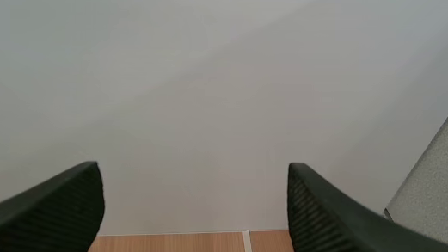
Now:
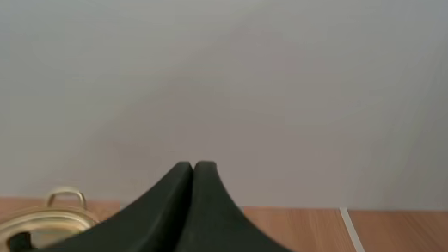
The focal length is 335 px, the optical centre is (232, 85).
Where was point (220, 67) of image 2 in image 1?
[122, 136]
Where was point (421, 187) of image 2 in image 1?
hidden
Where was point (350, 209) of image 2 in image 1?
[252, 231]
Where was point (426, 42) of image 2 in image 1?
[341, 117]
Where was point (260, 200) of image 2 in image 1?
[169, 230]
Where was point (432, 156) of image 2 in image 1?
hidden
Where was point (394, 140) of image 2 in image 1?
hidden
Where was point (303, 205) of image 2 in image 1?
[210, 230]
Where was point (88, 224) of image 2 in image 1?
out of view
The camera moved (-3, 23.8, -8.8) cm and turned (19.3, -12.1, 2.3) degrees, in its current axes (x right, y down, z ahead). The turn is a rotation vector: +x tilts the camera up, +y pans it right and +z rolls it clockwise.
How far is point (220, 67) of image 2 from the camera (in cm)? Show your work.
Match in image 1: (122, 136)
Lens distortion: small
Corrected for the turn = (122, 136) rotated by (-19.3, 12.1, -2.3) degrees = (193, 261)
Shift in y = 261 - 67 = 194 px
Pixels from centre = 261 - 85 = 176 px
Depth = (focal length * move down - pixels from centre * move ahead) / shift = (335 * 23.8 - 176 * (-8.8)) / 194 = (7973 - (-1548.8)) / 194 = 9521.8 / 194 = 49.1 cm
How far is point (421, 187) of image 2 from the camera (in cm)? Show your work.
Match in image 1: hidden, so can't triangulate
Depth by eye: about 53.4 cm
